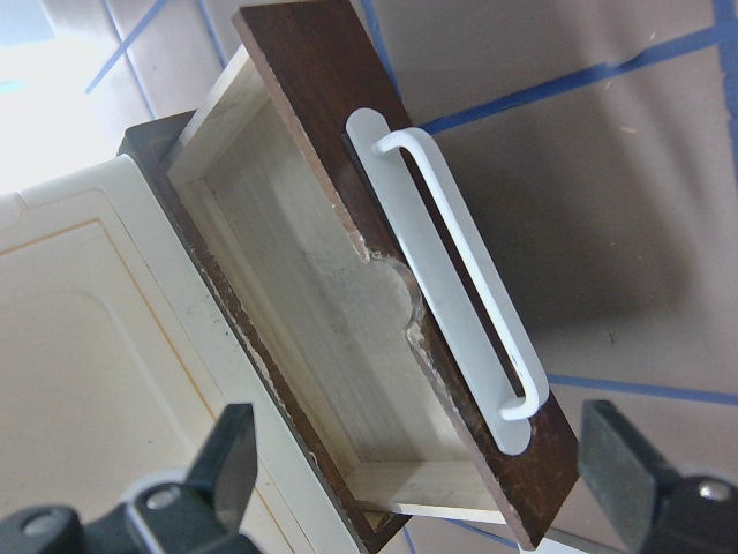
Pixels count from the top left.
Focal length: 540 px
To bring the jaws onto the handle near column 416, row 141 vertically in the wrist view, the gripper should travel 8.0 cm up.
To bring the jaws onto the drawer near column 255, row 176 vertically in the wrist view, the gripper should travel 6.0 cm up.
The left/right gap between the gripper fingers and the drawer near column 255, row 176 measures 11.2 cm left.
